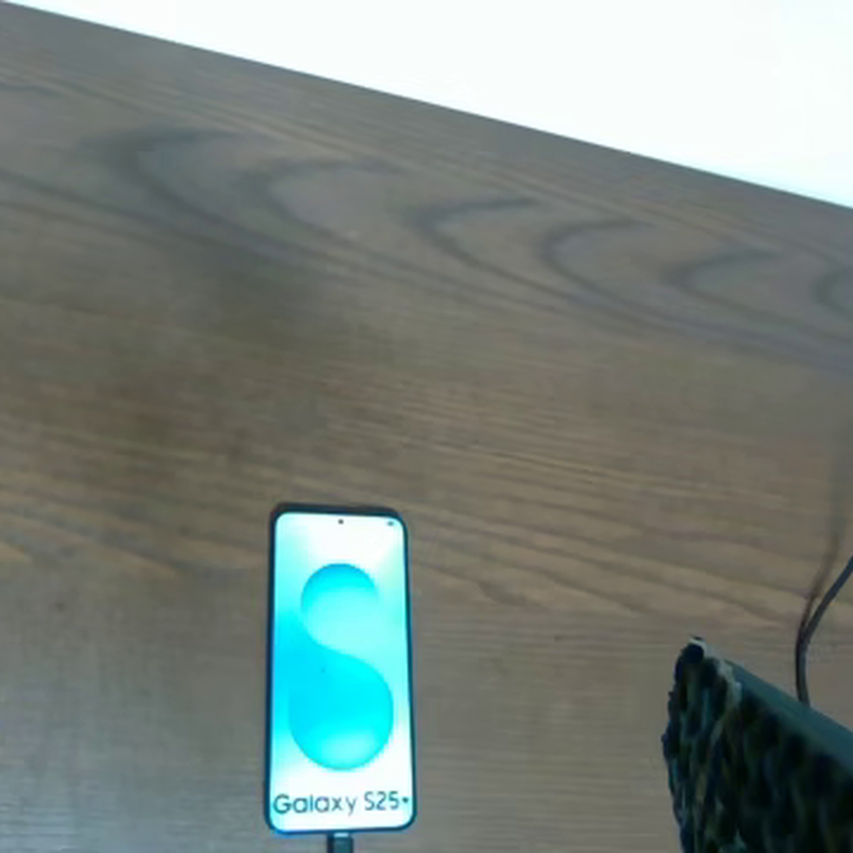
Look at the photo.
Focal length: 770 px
Along the approach axis only, how far from the fingertips to the phone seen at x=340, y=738? Roughly is fine. Answer: 21 cm
What left/right and up/down correction puts the phone dead ahead of the jaws? Roughly is fine. Answer: 0 cm to the right; 24 cm down
